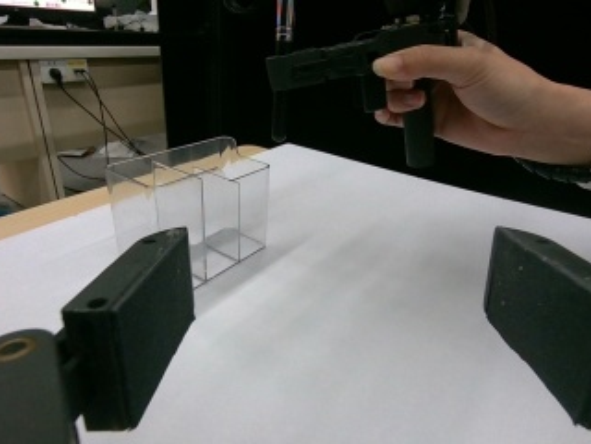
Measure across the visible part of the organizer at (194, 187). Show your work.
Actual size ≈ 12.9 cm
Opposite edges: (117, 233), (266, 197)
Apparent size = √((266 − 117)² + (233 − 197)²) = 153 px
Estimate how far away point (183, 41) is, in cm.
133.9
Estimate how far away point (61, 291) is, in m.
0.317
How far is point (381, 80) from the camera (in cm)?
29.4
